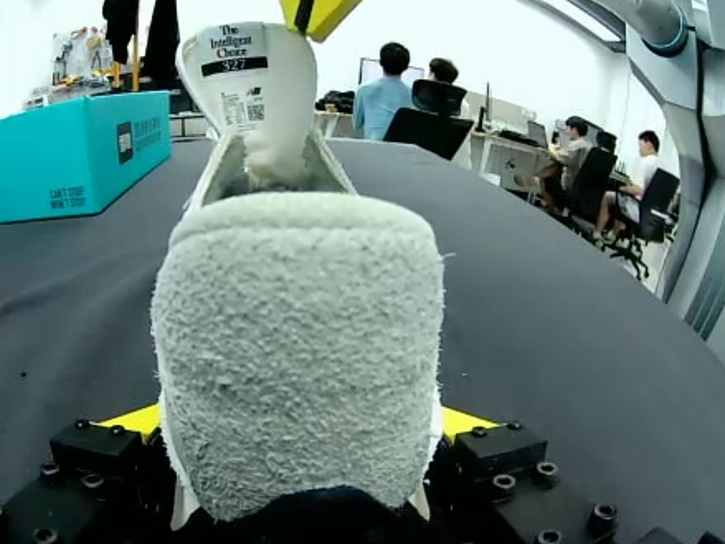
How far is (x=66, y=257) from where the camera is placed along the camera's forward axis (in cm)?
22.4

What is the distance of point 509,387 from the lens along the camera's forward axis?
0.180 m

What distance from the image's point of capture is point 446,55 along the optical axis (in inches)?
112.28

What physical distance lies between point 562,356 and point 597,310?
10.6cm

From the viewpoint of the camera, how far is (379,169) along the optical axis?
0.615 m

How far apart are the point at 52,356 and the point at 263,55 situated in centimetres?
19.7

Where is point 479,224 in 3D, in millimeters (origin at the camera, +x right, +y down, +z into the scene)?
(150, -59, 423)

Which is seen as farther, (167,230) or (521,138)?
(521,138)

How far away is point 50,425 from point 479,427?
175mm

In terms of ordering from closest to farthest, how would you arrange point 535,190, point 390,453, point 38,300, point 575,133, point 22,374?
point 390,453, point 22,374, point 38,300, point 575,133, point 535,190

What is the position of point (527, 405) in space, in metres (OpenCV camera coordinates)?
(0.094, 0.072, 0.168)

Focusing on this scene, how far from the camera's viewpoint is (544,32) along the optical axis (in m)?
2.905

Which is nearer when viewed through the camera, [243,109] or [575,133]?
[243,109]

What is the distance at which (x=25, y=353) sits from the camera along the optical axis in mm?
128

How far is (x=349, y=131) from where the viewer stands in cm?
250.7

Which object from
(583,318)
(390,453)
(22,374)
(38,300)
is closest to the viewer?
(390,453)

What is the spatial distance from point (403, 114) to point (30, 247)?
63.17 inches

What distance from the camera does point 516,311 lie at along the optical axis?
9.92 inches

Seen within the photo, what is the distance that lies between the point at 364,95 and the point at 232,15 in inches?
62.14

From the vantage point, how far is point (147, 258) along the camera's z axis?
0.800ft

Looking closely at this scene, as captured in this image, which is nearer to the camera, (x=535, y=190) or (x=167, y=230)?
(x=167, y=230)

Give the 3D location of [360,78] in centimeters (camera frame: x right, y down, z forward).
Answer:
(4.5, -166.4, 269.9)

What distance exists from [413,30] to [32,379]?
351.1cm
